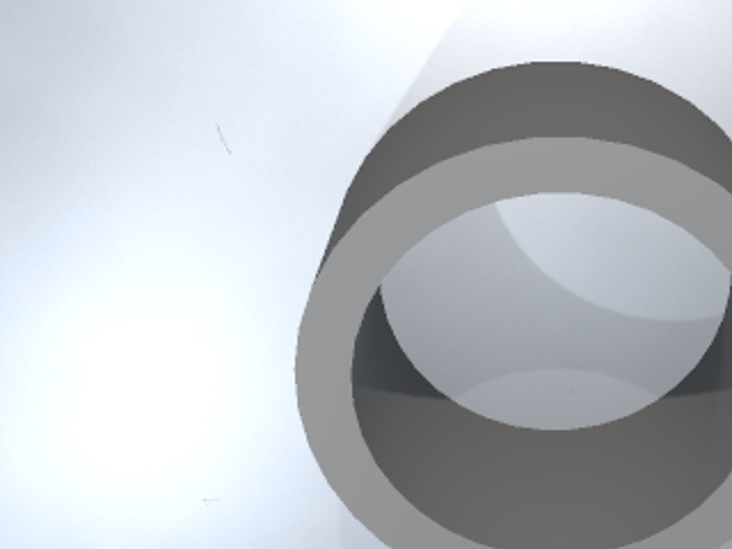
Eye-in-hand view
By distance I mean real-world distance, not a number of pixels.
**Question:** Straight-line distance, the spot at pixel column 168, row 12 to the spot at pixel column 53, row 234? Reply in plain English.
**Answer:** From the spot at pixel column 168, row 12 to the spot at pixel column 53, row 234 it is 5.5 cm.

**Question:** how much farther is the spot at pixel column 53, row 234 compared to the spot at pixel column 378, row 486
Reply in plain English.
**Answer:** The difference in camera distance, the spot at pixel column 53, row 234 minus the spot at pixel column 378, row 486, is 4.0 cm.

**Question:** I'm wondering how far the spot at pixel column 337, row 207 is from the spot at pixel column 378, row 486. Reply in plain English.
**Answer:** Measured in 3D, the distance from the spot at pixel column 378, row 486 to the spot at pixel column 337, row 207 is 6.2 cm.

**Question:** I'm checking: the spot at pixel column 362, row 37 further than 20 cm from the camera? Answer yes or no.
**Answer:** Yes

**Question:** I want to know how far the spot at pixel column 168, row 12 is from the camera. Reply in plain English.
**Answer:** Measured from the camera, the spot at pixel column 168, row 12 is 27.9 cm away.

